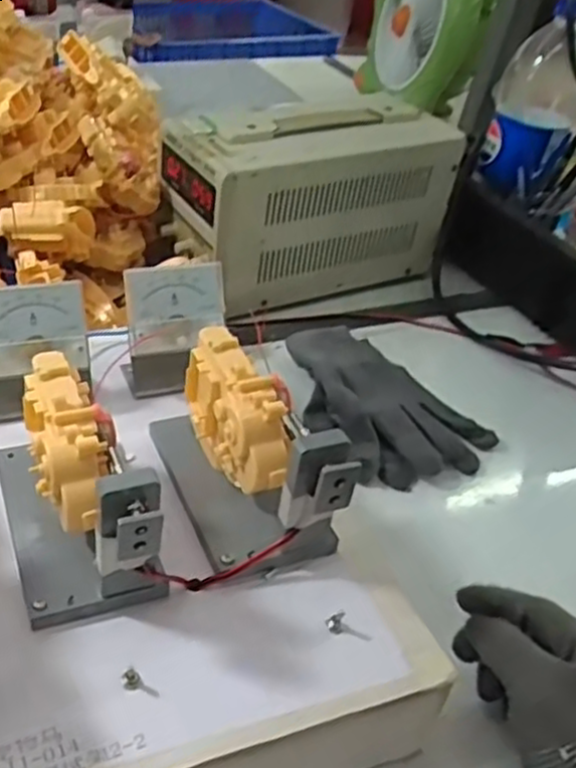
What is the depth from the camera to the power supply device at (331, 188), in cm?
72.3
